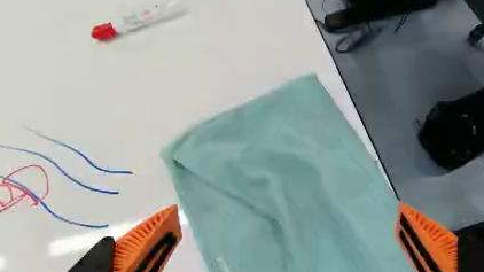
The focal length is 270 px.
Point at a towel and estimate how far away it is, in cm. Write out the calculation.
Location: (280, 168)
Opposite edges: (204, 260), (383, 178)
Size in pixels = √((383 − 204)² + (260 − 178)²) = 197 px
Real size ≈ 19.7 cm
Distance from the camera = focal length × real size / size in pixels = 270 × 19.7 / 197 = 27.0 cm
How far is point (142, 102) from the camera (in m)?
0.33
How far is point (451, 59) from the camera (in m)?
1.34
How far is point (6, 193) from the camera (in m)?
0.29
